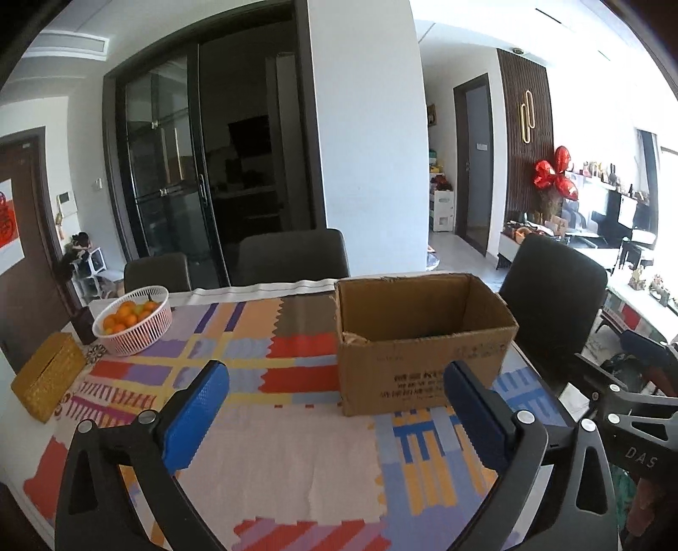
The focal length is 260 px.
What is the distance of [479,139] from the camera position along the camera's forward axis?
102.59 inches

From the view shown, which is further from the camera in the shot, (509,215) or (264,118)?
(509,215)

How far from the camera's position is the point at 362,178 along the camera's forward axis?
1328mm

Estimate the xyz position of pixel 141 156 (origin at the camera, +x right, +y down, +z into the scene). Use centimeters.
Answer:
(-137.5, -93.4, 128.3)

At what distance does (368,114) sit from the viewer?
3.787 feet

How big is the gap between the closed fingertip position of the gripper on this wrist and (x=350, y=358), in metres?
0.16

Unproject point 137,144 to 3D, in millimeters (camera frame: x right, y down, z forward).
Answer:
(-1411, -1025, 1231)

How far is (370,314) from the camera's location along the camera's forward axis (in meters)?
0.43

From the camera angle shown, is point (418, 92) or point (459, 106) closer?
point (418, 92)

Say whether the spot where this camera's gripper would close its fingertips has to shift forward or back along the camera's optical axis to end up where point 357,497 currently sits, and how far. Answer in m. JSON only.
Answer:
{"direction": "forward", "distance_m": 0.108}

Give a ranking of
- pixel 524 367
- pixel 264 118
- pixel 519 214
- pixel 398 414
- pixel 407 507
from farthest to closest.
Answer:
pixel 519 214 > pixel 264 118 > pixel 524 367 > pixel 398 414 > pixel 407 507

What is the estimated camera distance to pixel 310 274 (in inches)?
33.49

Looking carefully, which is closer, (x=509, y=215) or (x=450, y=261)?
(x=509, y=215)

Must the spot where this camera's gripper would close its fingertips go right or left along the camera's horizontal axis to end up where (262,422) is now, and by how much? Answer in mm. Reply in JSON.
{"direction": "left", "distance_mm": 111}

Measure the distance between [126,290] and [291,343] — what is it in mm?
815

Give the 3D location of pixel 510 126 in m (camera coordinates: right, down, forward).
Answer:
(1.634, -1.512, 1.675)

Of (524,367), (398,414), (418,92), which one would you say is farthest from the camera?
(418,92)

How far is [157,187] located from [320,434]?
186.8 cm

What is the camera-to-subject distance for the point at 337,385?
41.1cm

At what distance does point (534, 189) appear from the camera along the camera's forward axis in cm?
193.4

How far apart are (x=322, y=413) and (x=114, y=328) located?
547mm

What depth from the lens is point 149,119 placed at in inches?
45.33

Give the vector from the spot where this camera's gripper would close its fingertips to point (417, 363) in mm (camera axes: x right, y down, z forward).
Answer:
(96, 53, 158)

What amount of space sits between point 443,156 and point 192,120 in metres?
3.47

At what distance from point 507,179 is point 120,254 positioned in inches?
135.19

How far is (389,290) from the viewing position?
1.332 feet

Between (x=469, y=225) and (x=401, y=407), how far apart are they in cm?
368.6
